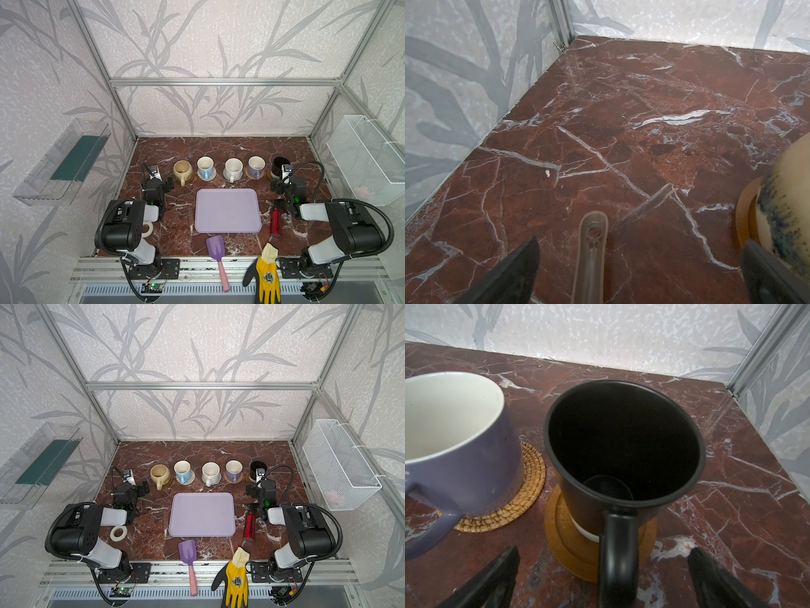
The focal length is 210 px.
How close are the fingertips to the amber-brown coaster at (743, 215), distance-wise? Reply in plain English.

The Euclidean distance from the gripper fingertips to the amber-brown coaster at (743, 215) is 11 cm.

